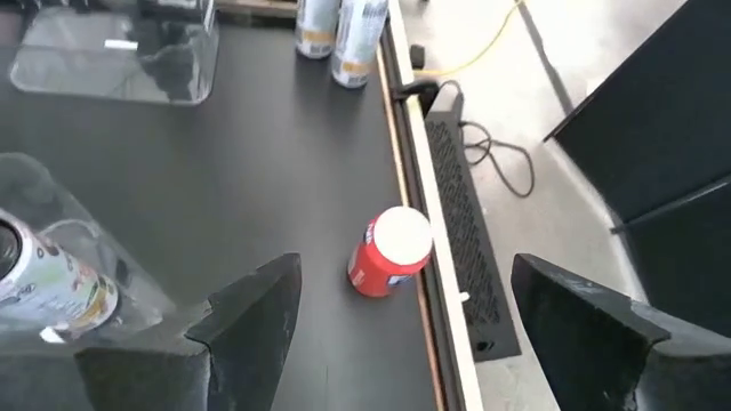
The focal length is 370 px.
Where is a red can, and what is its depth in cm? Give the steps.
Pixel: (392, 251)
Endpoints: (369, 224), (409, 278)
Size in pixels = sqrt((409 - 369)**2 + (278 - 224)**2) = 67 px
Real size ~ 6.2 cm
Depth = focal length * real size / size in pixels = 370 * 6.2 / 67 = 34.2 cm
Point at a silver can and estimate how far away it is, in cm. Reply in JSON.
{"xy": [57, 296], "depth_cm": 27.2}
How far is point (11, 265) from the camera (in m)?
0.23
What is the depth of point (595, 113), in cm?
152.6
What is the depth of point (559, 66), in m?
2.08
